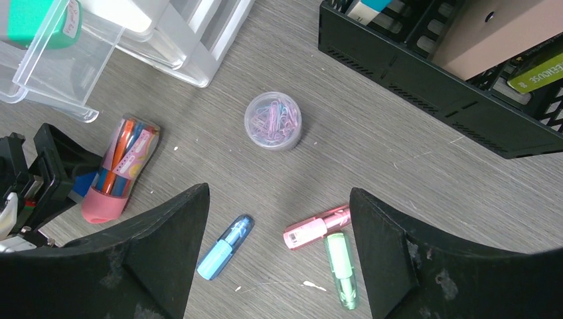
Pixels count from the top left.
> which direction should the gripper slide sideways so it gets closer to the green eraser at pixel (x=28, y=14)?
left
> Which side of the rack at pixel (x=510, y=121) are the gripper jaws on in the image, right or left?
left
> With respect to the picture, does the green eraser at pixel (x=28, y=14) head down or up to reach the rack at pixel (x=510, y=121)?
down
